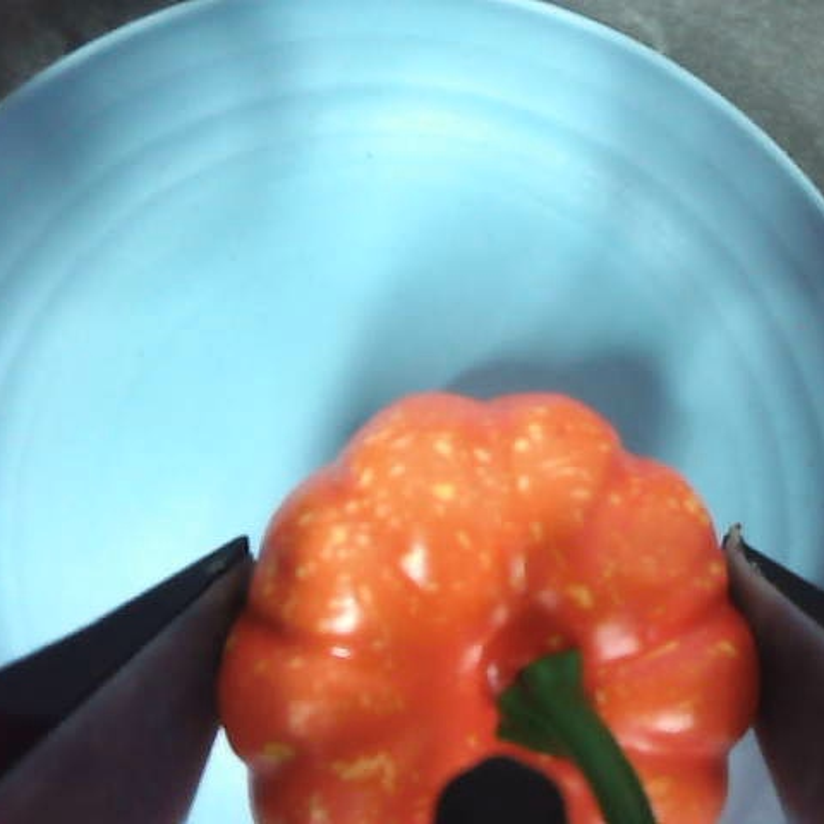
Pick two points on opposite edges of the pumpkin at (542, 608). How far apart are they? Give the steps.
Physical span ≈ 6.8 cm
Opposite edges: (246, 608), (732, 608)
Apparent span = 732 − 246 = 486 px
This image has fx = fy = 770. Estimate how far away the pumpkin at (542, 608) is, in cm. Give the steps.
Distance = focal length × physical span ÷ apparent span = 770 × 6.8 ÷ 486 = 10.8 cm
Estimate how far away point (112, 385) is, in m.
0.16
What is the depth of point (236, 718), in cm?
9.8
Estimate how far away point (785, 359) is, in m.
0.15
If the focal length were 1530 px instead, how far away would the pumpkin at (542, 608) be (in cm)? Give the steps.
Distance = focal length × physical span ÷ apparent span = 1530 × 6.8 ÷ 486 = 21.4 cm
